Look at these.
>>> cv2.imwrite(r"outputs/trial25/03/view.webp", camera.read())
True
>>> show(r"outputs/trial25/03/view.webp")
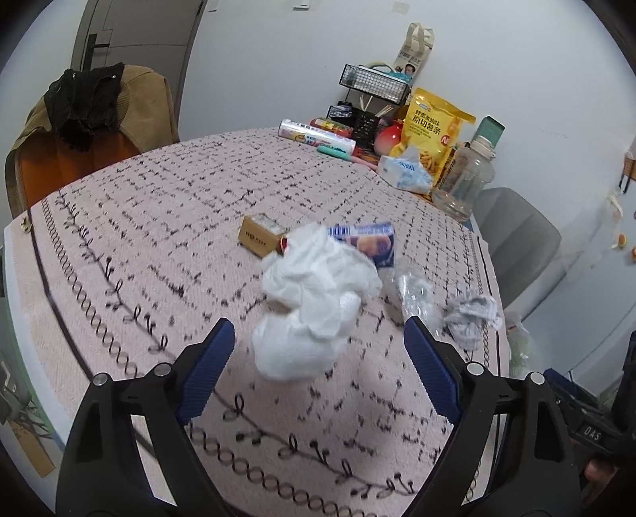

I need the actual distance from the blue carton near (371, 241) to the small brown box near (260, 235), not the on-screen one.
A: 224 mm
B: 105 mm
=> B: 105 mm
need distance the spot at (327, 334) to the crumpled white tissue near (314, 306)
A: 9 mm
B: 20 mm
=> B: 20 mm
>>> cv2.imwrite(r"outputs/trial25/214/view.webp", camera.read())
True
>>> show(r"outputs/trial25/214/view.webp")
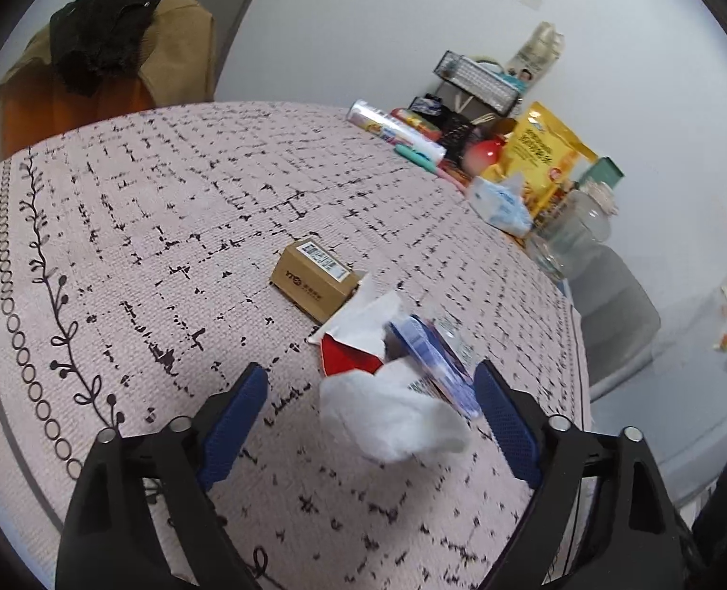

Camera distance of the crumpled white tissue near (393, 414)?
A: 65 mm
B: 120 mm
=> B: 120 mm
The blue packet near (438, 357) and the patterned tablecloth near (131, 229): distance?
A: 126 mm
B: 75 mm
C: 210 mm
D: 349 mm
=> C: 210 mm
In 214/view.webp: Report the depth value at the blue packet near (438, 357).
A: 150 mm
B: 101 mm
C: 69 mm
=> A: 150 mm
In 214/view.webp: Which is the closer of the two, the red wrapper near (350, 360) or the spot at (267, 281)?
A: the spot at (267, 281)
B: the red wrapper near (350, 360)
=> B: the red wrapper near (350, 360)
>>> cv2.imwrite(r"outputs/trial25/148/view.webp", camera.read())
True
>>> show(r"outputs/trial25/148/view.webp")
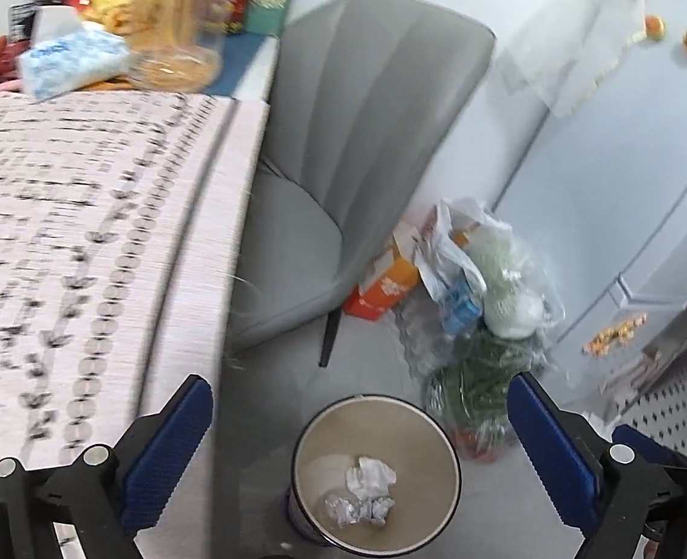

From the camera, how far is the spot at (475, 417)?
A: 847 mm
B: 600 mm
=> A: 847 mm
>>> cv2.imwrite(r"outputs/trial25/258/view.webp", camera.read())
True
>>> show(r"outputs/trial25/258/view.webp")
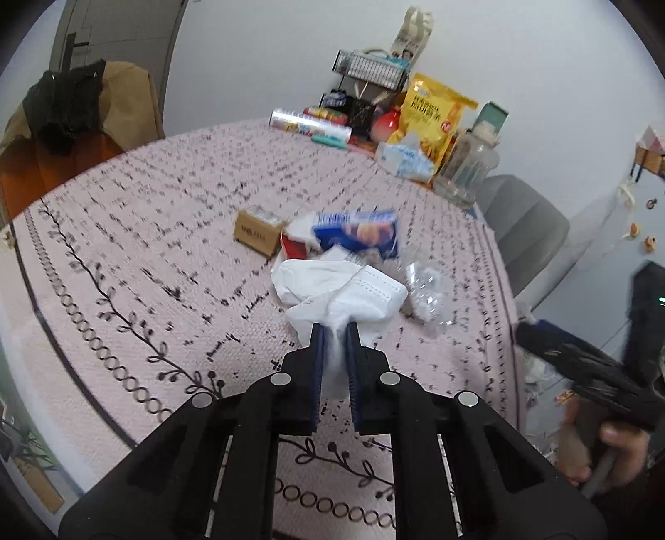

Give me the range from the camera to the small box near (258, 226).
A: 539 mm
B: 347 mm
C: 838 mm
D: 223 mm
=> D: 223 mm
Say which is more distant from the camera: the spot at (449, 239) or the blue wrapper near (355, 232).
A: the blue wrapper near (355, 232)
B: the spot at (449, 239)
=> B: the spot at (449, 239)
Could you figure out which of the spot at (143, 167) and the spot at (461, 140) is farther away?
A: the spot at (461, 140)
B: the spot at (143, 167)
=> A: the spot at (461, 140)
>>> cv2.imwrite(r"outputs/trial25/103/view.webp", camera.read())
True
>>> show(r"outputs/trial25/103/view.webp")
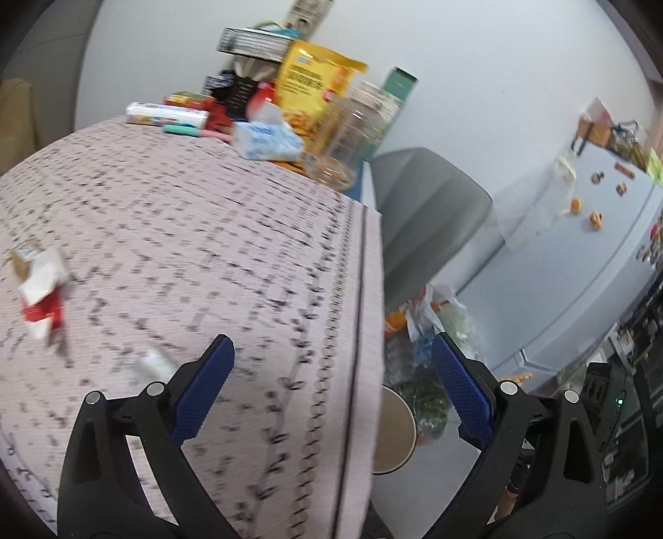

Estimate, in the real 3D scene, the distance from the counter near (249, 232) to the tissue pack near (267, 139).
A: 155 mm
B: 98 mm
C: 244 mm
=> C: 244 mm
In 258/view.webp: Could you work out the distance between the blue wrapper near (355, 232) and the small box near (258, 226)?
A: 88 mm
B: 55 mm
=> A: 88 mm
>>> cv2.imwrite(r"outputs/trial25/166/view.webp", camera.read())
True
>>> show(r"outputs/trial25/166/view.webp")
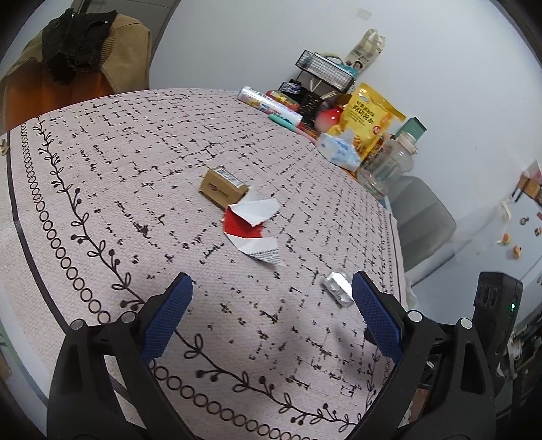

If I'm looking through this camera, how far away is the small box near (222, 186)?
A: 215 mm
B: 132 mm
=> A: 215 mm
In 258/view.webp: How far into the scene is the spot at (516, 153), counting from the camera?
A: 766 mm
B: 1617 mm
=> A: 766 mm
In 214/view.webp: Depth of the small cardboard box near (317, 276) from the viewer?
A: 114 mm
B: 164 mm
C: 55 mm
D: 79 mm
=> B: 164 mm
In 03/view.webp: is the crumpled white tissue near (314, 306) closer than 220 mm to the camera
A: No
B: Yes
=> B: Yes
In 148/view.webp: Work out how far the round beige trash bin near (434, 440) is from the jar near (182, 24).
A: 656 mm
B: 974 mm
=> A: 656 mm
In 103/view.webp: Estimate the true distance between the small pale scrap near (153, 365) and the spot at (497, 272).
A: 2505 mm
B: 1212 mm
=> B: 1212 mm
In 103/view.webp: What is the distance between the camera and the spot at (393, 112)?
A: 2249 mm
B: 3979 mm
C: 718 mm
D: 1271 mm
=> C: 718 mm
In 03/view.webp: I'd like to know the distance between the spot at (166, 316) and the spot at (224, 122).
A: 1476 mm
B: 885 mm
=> A: 1476 mm
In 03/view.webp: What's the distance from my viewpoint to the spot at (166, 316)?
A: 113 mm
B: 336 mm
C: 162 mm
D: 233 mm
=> C: 162 mm
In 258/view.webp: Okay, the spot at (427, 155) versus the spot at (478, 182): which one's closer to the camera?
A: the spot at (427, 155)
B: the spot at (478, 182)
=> B: the spot at (478, 182)
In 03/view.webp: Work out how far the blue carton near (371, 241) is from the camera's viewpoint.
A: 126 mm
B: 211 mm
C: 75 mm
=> B: 211 mm
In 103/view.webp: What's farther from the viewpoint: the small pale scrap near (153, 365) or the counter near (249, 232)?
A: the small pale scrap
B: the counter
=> B: the counter
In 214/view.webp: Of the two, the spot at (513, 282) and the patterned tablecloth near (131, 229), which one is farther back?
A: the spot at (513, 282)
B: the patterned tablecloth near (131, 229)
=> A: the spot at (513, 282)
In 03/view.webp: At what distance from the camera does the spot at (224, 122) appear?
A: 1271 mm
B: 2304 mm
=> A: 1271 mm
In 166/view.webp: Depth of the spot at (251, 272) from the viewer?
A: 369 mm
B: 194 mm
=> B: 194 mm
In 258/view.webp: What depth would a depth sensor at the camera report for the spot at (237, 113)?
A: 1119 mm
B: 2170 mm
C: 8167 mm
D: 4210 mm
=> A: 1119 mm
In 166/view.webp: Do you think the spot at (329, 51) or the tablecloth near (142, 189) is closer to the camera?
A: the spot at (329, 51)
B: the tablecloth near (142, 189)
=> B: the tablecloth near (142, 189)
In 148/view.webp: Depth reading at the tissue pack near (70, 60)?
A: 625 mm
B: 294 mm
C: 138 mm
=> B: 294 mm
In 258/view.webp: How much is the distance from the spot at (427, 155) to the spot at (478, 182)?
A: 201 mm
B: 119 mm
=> A: 201 mm
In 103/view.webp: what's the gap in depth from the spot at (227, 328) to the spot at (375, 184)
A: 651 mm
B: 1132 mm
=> A: 651 mm
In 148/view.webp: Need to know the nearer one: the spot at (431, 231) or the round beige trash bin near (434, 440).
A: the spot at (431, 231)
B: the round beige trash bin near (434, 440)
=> B: the round beige trash bin near (434, 440)
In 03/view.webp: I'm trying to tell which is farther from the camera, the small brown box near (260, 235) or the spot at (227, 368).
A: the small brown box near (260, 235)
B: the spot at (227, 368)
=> A: the small brown box near (260, 235)
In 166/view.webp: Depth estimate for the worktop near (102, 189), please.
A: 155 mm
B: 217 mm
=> A: 155 mm
